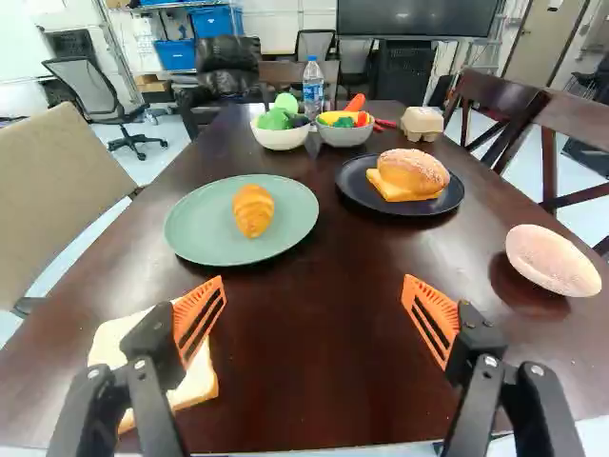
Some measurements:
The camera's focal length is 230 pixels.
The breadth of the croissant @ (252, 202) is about 0.062 m.
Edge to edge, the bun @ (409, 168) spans 0.066 m.
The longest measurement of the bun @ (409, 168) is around 0.128 m.
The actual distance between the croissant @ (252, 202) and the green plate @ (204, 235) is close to 0.091 m.
